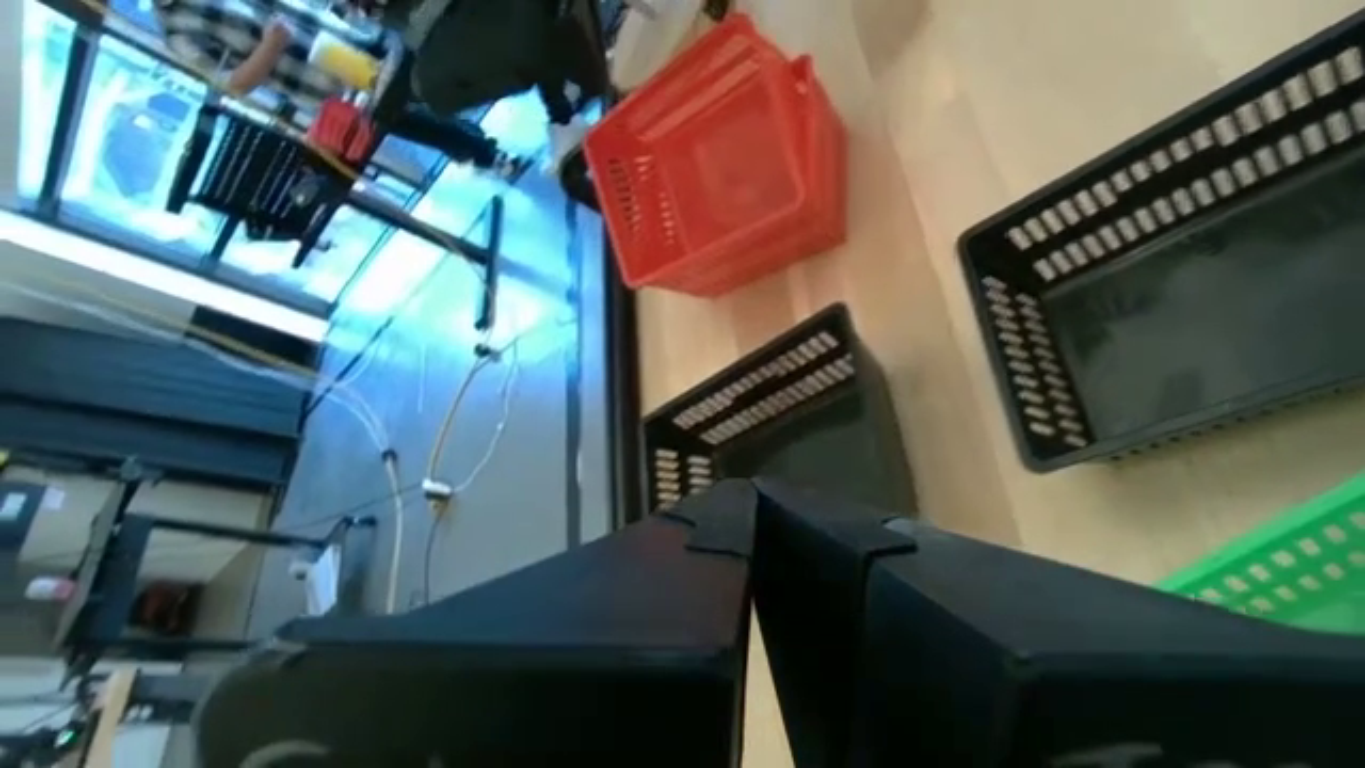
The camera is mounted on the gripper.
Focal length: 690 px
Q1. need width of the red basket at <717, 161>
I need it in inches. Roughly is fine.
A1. 6 in

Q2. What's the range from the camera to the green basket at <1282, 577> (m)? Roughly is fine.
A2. 0.19 m

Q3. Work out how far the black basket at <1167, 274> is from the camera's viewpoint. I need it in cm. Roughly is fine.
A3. 28 cm

